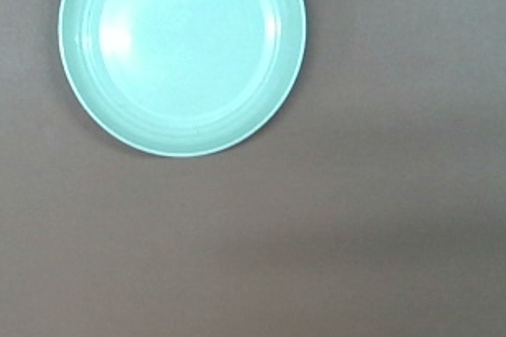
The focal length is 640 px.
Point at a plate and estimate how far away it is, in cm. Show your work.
Location: (183, 4)
Edges: (58, 27), (304, 27)
Size in the image = 304 − 58 = 246 px
Real size ≈ 19.9 cm
Depth = focal length × real size ÷ size in the image = 640 × 19.9 ÷ 246 = 51.8 cm
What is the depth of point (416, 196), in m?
0.565
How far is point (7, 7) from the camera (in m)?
0.529
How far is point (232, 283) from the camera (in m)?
0.583
